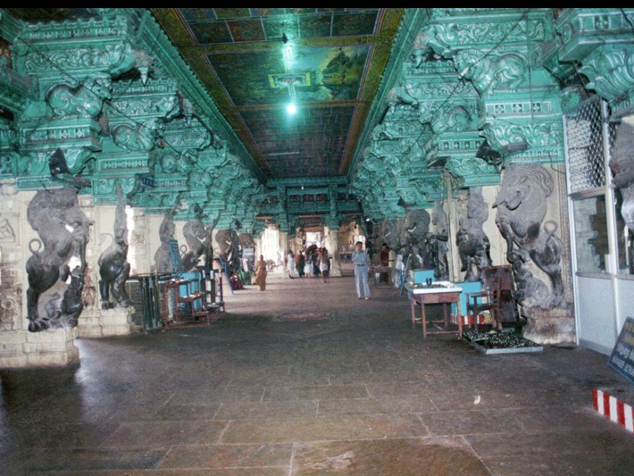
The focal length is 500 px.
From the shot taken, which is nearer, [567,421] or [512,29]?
[567,421]

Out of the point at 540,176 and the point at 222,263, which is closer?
the point at 540,176

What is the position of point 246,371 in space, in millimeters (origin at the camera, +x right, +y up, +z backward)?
(-884, -1667, -6163)

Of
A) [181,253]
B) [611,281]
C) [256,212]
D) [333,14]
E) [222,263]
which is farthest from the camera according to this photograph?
[256,212]

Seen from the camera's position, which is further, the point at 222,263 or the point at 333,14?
the point at 222,263

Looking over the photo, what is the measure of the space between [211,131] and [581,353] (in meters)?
8.81

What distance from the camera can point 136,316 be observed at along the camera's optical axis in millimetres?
9802

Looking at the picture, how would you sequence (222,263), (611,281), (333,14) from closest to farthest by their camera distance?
(611,281), (333,14), (222,263)

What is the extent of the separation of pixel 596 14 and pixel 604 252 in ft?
10.6

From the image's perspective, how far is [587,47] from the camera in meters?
5.00

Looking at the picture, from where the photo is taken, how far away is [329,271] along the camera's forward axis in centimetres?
2765

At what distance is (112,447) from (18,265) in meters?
4.71

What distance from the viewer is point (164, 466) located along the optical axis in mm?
3421

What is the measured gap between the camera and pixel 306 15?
7.71 metres

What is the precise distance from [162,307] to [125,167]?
9.50 ft

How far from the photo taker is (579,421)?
3981 mm

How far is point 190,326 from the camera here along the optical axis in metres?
10.2

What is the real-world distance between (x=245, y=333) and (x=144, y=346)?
1848 millimetres

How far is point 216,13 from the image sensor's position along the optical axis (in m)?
7.48

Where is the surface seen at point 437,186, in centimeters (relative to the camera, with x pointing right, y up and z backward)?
(328, 140, -1364)

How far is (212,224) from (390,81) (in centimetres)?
861

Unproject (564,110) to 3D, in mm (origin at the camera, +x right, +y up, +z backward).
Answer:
(3417, 1761, -6997)

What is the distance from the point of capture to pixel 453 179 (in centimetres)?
1226
